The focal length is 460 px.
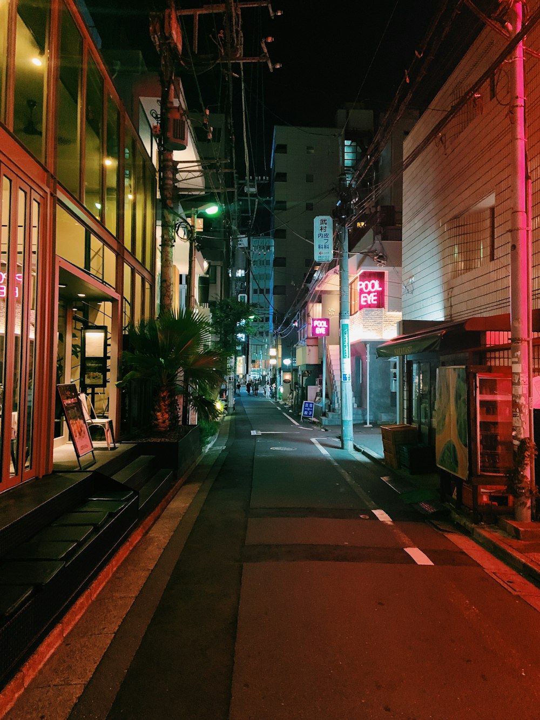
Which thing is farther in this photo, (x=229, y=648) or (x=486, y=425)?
(x=486, y=425)

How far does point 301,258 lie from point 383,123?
5752cm

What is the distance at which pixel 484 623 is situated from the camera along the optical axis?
4242 mm

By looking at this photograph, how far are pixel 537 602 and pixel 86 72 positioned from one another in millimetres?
10493

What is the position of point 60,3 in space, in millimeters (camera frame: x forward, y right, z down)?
(7191, -3276, -5566)

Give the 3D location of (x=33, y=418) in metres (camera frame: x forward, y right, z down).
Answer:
(6.25, -3.21, 0.80)

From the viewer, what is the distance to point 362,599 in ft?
15.2

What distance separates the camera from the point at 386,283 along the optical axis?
21.7 meters

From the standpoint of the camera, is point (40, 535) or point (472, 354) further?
point (472, 354)

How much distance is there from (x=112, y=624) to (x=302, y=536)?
3054 millimetres

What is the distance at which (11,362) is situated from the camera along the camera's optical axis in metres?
5.62

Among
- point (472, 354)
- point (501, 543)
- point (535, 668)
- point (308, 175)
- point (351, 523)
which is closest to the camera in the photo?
point (535, 668)

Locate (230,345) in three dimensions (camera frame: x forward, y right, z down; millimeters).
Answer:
(26672, -2268, -845)

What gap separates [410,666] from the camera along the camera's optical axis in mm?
3521

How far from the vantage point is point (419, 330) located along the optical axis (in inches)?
471

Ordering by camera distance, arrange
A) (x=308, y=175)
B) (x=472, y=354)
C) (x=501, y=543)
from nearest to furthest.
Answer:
(x=501, y=543) < (x=472, y=354) < (x=308, y=175)

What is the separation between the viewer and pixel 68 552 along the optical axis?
4.34m

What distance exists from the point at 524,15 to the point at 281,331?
47654 mm

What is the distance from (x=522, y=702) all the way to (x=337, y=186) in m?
15.4

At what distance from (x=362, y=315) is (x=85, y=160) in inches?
645

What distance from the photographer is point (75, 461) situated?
739cm

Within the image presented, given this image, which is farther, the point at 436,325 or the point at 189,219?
the point at 189,219

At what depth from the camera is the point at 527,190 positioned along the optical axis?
680 centimetres
